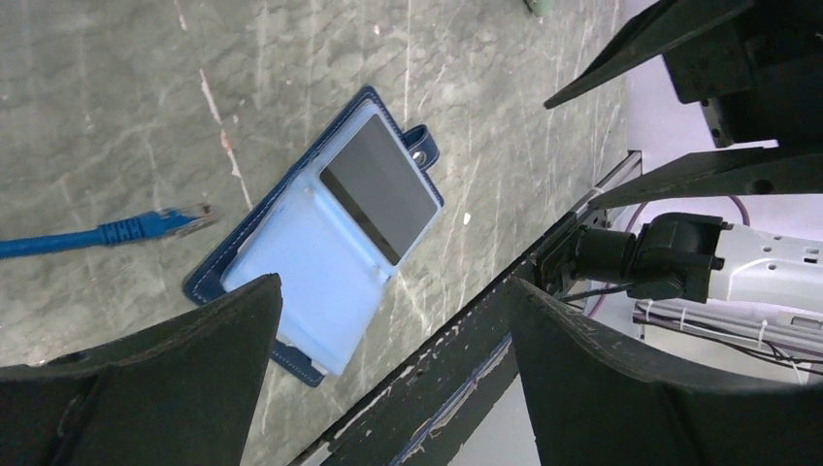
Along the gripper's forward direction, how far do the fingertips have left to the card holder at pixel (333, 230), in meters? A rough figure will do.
About 0.07 meters, forward only.

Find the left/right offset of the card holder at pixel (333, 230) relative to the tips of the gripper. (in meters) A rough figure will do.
Close to 0.04 meters to the left.

